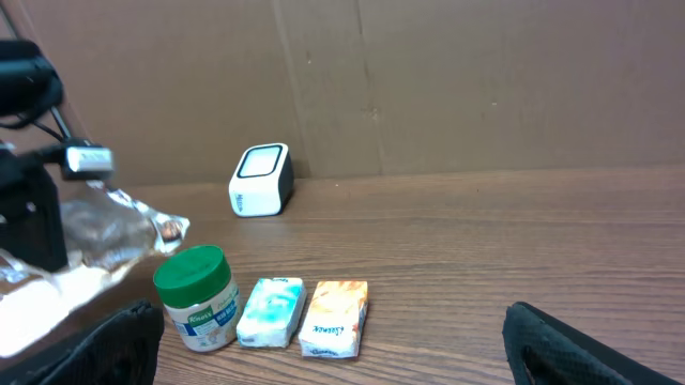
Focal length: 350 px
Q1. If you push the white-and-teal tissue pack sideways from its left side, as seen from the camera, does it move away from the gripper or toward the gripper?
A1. toward the gripper

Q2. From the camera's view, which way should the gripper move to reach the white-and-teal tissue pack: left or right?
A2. left

